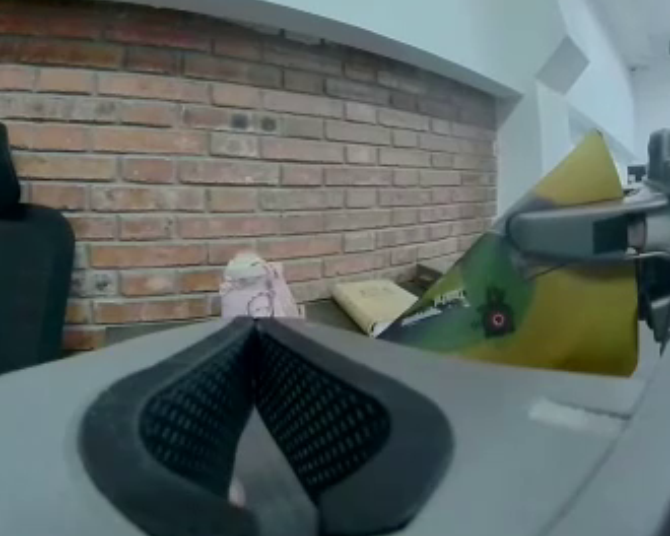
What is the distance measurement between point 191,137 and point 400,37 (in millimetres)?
565

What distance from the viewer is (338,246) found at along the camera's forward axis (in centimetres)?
82.1

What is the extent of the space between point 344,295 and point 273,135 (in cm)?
41.8

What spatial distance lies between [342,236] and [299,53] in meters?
0.483

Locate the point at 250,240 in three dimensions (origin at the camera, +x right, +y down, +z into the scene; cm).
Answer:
(-18.5, -5.6, 67.1)

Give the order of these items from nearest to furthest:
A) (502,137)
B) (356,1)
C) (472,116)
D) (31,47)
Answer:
1. (31,47)
2. (356,1)
3. (472,116)
4. (502,137)

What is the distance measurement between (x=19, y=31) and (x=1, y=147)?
26.8 cm

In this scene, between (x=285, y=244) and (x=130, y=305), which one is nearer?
(x=130, y=305)

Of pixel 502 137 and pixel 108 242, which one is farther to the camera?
pixel 502 137

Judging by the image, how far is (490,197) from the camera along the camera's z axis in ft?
4.112

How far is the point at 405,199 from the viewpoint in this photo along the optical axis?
3.072 ft

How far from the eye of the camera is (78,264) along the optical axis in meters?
0.468

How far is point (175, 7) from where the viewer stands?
0.386 metres

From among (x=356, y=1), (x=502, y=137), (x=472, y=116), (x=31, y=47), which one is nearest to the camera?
(x=31, y=47)

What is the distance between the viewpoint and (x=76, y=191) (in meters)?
0.428

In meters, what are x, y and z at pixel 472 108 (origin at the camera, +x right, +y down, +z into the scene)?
(0.563, -0.573, 1.086)

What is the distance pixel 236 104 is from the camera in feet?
1.859

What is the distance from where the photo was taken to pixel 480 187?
1190mm

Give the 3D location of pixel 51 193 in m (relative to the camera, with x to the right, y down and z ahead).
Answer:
(-0.515, -0.104, 0.401)

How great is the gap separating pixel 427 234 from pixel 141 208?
85.3cm

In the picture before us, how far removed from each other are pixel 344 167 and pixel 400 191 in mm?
226

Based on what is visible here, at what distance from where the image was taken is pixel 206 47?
19.23 inches

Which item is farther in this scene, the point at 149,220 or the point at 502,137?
the point at 502,137
